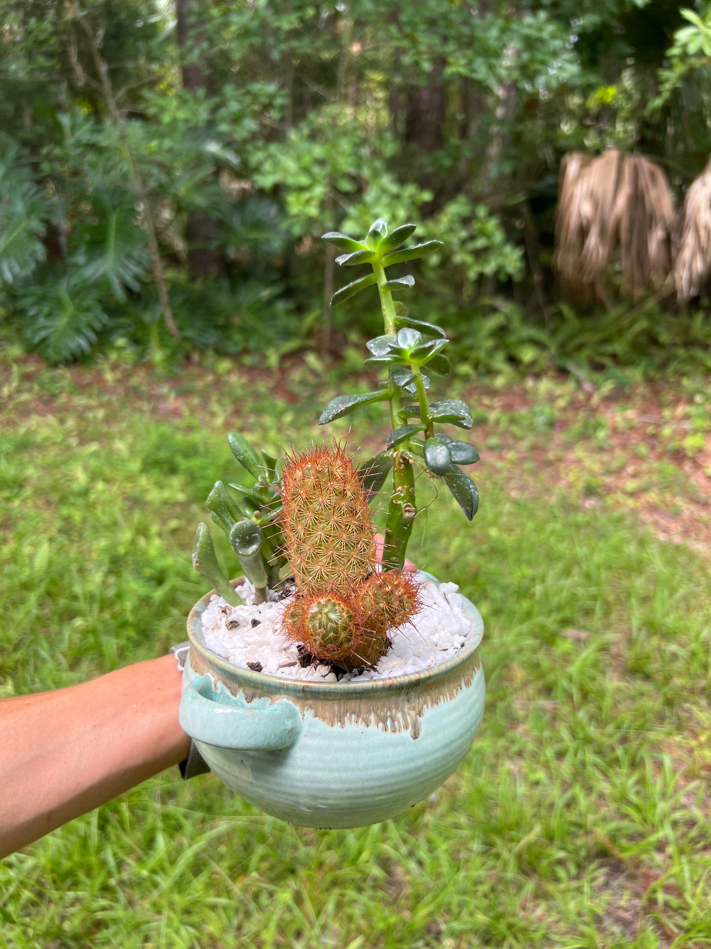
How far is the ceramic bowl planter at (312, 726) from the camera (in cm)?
27.1
